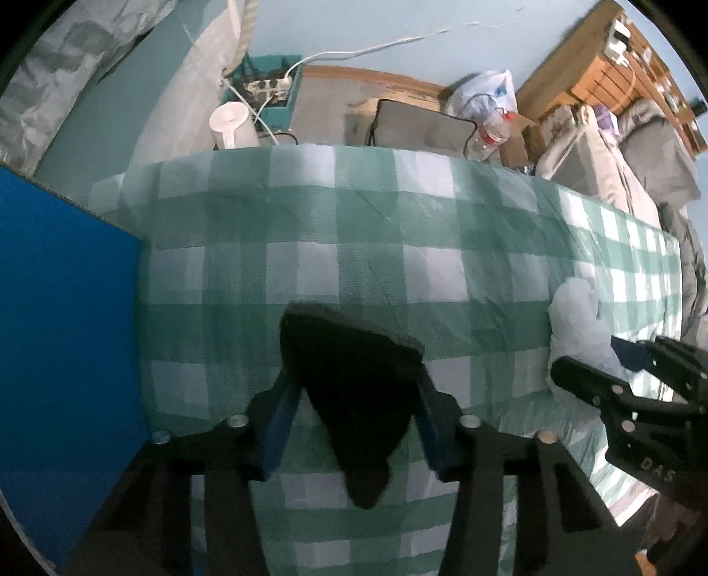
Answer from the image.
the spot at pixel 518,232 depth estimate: 144 millimeters
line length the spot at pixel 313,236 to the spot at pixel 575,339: 155 millimeters
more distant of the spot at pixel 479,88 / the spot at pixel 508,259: the spot at pixel 479,88
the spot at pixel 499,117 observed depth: 664 millimeters
